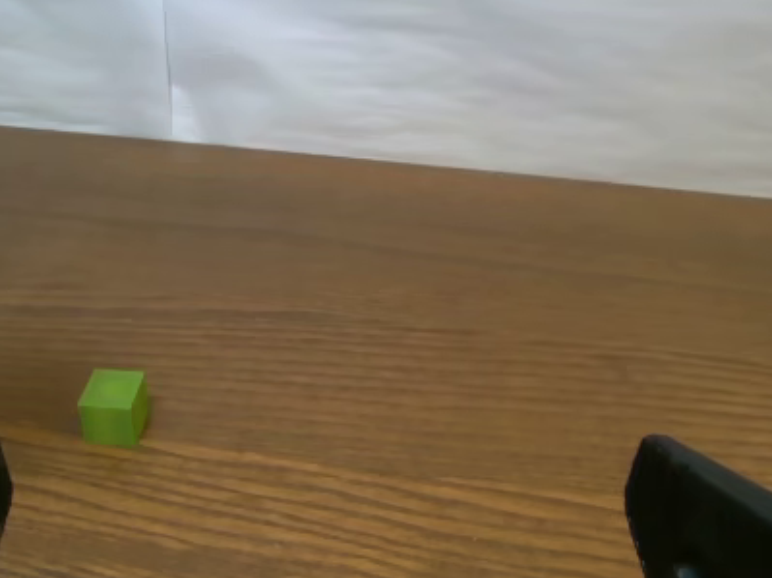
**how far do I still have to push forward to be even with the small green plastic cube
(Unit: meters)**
0.146 meters

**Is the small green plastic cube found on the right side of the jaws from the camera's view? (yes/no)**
No

